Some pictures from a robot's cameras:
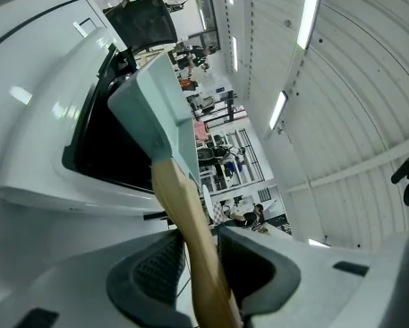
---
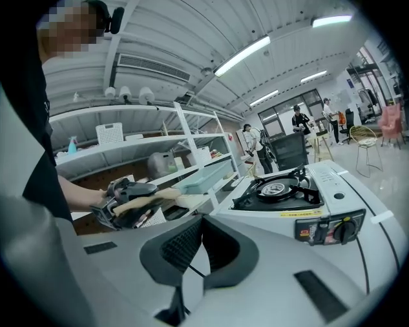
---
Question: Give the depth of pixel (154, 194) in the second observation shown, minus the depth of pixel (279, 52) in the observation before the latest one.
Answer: -1.95 m

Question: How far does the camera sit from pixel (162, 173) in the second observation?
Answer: approximately 0.94 m

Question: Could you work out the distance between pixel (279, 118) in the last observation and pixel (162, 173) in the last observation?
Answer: approximately 5.68 m

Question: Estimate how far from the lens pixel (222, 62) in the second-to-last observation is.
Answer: approximately 4.27 m

